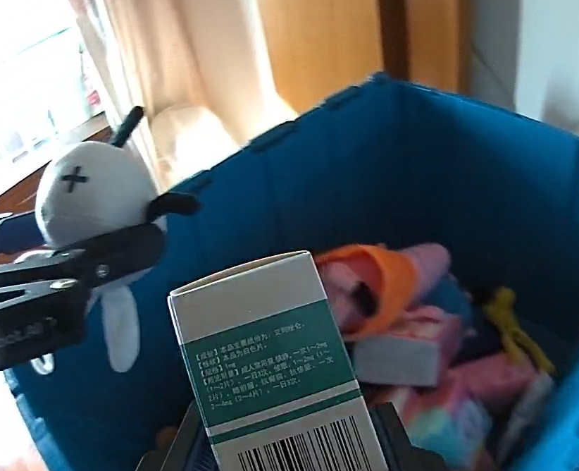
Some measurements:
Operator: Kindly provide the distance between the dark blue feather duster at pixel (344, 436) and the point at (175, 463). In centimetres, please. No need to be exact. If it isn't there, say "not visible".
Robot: not visible
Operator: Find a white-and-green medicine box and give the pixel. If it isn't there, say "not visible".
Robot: (274, 376)
